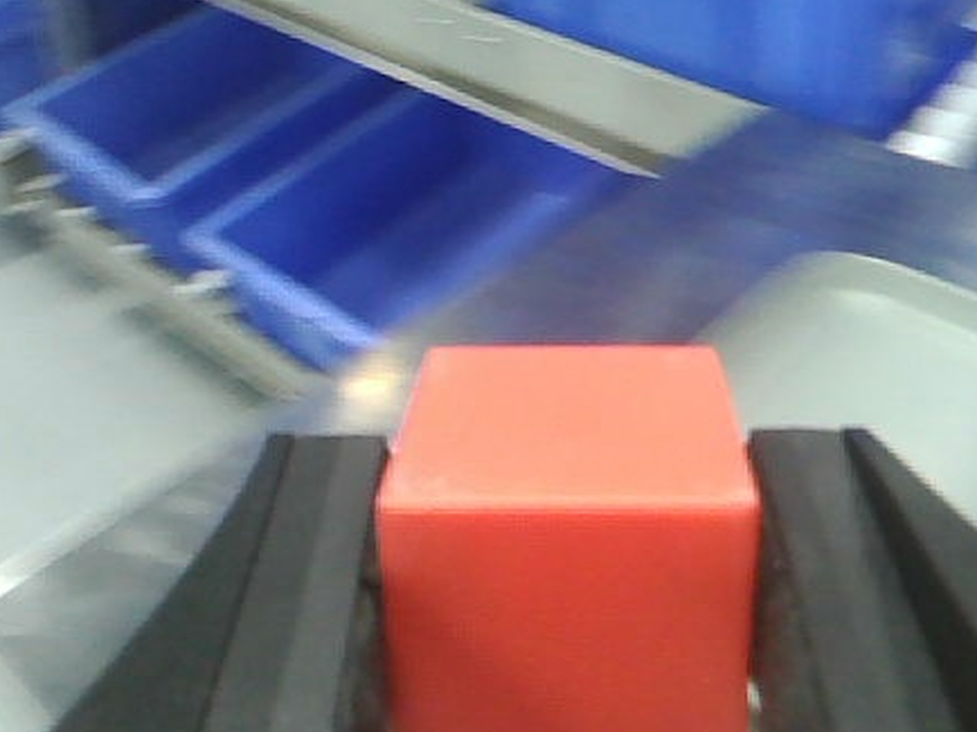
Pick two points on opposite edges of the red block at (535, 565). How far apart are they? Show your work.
True size ≈ 3.3 cm
Endpoints: (383, 565), (755, 565)
Apparent size = 755 - 383 = 372 px
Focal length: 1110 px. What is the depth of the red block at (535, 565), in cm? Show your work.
Distance = focal length × true size / apparent size = 1110 × 3.3 / 372 = 9.8 cm
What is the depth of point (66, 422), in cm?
154.5
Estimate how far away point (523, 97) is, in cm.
88.4
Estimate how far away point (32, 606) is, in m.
0.390
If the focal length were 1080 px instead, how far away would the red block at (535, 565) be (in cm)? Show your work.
Distance = focal length × true size / apparent size = 1080 × 3.3 / 372 = 9.6 cm
